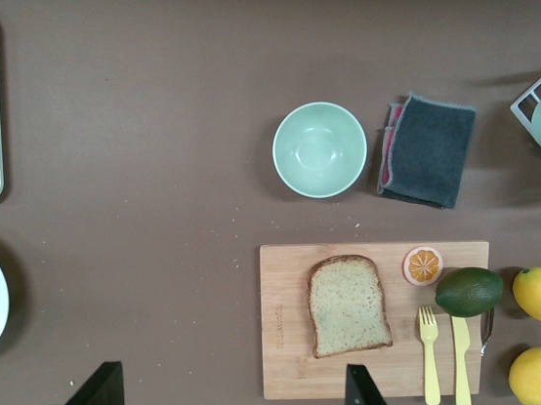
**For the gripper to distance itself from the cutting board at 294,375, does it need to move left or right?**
left

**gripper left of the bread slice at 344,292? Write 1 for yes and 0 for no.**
1

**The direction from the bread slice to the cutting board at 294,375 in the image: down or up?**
down

